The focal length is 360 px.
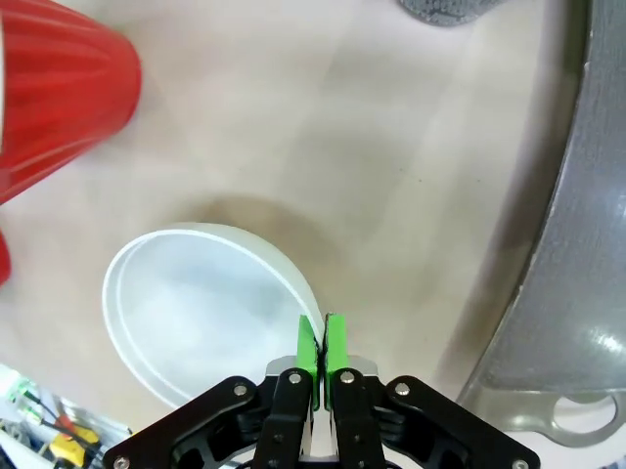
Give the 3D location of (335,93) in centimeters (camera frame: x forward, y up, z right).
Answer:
(14.9, 6.6, 0.8)

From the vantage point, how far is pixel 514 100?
5.57 inches

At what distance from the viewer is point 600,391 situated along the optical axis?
20.7 centimetres

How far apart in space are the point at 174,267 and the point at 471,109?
0.165 metres

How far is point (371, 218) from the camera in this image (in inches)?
6.72

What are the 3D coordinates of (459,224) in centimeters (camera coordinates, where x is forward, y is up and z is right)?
(16.8, 0.9, 7.1)

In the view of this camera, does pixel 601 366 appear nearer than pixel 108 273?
No

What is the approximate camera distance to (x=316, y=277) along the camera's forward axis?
0.610 feet

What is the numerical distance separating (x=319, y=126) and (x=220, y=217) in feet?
0.222

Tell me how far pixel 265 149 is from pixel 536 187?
0.137 meters

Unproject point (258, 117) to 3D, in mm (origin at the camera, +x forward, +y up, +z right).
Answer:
(156, 57, -27)

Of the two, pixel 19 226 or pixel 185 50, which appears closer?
pixel 185 50

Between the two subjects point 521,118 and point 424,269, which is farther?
point 424,269

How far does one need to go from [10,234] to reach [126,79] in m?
0.168

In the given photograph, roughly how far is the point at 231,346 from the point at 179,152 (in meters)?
0.111

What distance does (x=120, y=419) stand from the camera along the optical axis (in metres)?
0.263

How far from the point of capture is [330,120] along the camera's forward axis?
0.154m

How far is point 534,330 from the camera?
0.612 feet

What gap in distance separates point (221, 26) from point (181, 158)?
2.67 inches

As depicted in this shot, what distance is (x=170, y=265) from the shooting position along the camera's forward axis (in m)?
0.172

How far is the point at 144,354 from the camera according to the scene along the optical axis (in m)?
0.184
